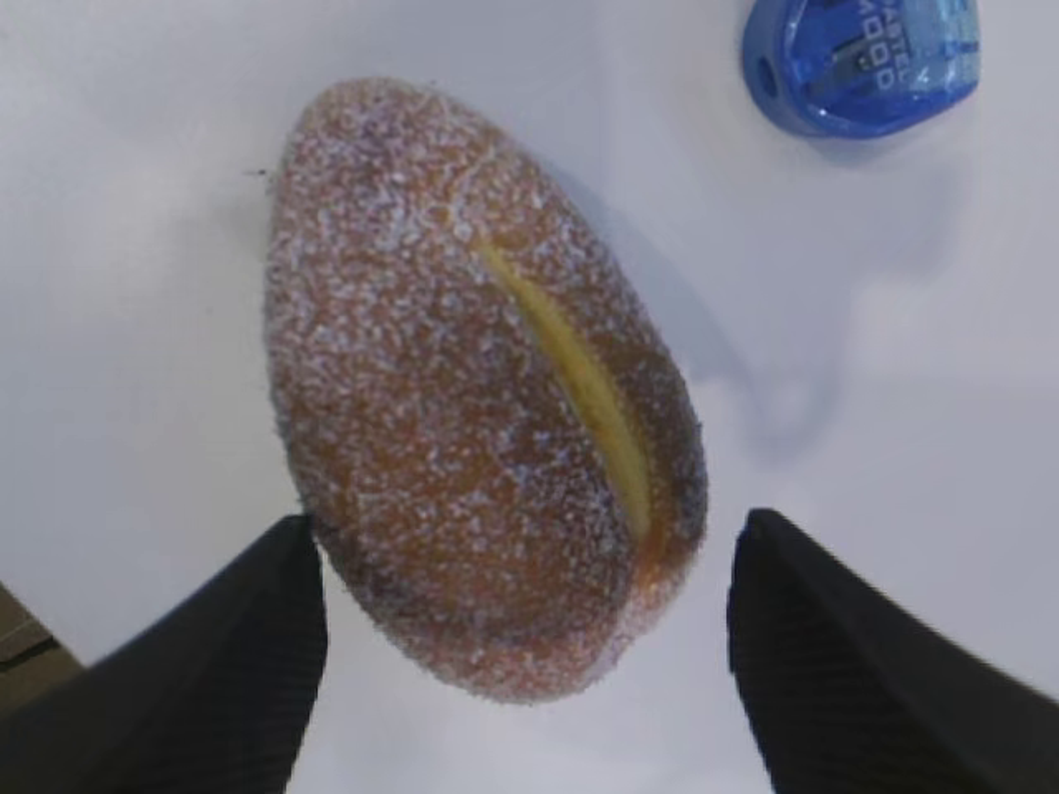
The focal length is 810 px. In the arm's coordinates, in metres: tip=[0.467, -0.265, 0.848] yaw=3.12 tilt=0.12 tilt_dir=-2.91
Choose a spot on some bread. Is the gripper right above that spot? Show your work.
Bread: pixel (480, 387)
Going straight down, the gripper lands at: (524, 535)
Offset right in the picture: about -0.007 m
Offset up in the picture: about 0.025 m
Picture right, in the arm's axes = (cos(yaw), sin(yaw)) = (cos(3.12), sin(3.12)) = (-1.000, 0.022)
Picture up, in the arm's axes = (-sin(yaw), cos(yaw)) = (-0.022, -1.000)
Move = offset right * picture right + offset up * picture up = -0.007 * (-1.000, 0.022) + 0.025 * (-0.022, -1.000) = (0.006, -0.025) m
Goal = tip + move = (0.467, -0.265) + (0.006, -0.025) = (0.473, -0.290) m
Length of the move = sqrt(0.006^2 + (-0.025)^2) = 0.026 m
Lined up (within 0.02 m)? 0.026 >= 0.02, so no
